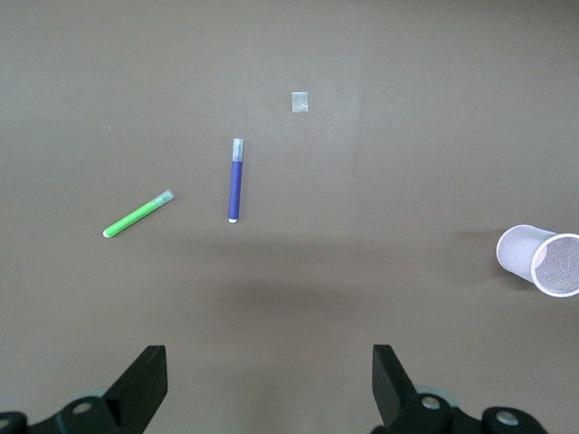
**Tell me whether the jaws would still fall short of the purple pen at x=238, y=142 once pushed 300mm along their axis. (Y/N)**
Y

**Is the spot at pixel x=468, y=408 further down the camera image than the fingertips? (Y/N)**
Y

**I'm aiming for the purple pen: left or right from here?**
Left

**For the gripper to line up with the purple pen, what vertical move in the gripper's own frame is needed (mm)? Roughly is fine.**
Up: 151mm

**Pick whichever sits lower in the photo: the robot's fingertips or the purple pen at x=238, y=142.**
The robot's fingertips

